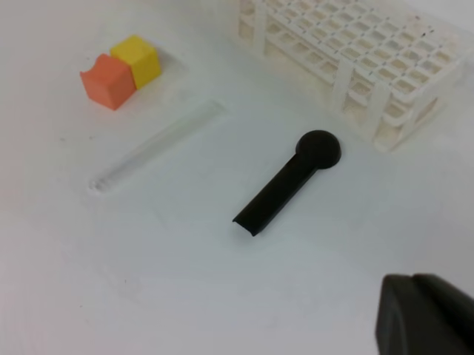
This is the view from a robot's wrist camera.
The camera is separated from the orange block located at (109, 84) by 43.4 centimeters.
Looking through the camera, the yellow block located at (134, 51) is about 46.1 centimeters away.
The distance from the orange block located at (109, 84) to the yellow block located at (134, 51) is 5.2 centimeters.
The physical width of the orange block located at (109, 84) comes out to 5.0 centimeters.
